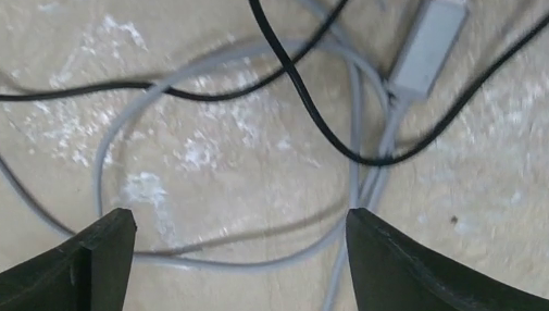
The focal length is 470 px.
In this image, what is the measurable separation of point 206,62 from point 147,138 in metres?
0.049

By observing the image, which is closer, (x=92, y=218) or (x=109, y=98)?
(x=109, y=98)

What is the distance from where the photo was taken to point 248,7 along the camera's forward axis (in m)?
0.189

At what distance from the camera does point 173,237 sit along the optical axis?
0.241 meters

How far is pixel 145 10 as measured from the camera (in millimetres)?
197

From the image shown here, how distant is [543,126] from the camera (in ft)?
0.614

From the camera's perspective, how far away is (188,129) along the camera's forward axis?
21.5 centimetres

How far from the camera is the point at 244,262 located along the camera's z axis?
239 mm

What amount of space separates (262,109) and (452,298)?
0.137 meters

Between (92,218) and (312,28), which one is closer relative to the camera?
(312,28)

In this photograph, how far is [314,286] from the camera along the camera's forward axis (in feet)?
0.776

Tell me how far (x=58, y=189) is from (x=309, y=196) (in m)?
0.133

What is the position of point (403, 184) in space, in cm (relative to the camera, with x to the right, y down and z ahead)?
(5.5, 1.3, 20.7)

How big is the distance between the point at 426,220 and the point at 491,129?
47 mm

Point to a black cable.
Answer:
[299, 54]

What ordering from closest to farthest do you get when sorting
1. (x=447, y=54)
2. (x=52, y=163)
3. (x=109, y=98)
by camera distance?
(x=447, y=54) < (x=109, y=98) < (x=52, y=163)

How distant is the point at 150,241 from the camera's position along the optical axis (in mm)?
245

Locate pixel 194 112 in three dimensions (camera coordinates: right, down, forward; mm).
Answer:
(-36, -19, 211)
